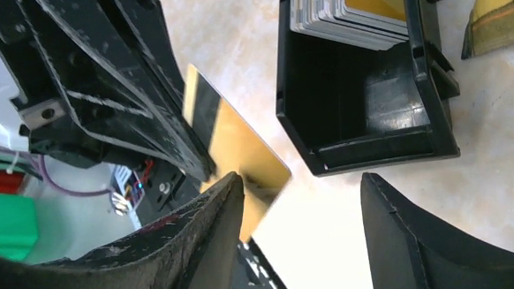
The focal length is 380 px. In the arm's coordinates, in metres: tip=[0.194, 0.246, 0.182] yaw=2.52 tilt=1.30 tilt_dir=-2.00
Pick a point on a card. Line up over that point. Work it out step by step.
Card: at (234, 143)
Spot straight below the gripper: (304, 178)
Error right in the image ≈ -0.016 m
Error up in the image ≈ 0.012 m
Image right, in the arm's axes = (cos(yaw), sin(yaw)) = (cos(2.52), sin(2.52)) = (-0.813, 0.582)
Image up, in the arm's axes = (-sin(yaw), cos(yaw)) = (-0.582, -0.813)
Move = error right * image right + error up * image up = -0.016 * (-0.813, 0.582) + 0.012 * (-0.582, -0.813) = (0.006, -0.019) m
Target = tip + move = (0.194, 0.246) + (0.006, -0.019) = (0.200, 0.227) m
Length of the move = sqrt(0.006^2 + (-0.019)^2) = 0.01992 m
Lined up already (within 0.02 m)? 0.01992 < 0.02, so yes
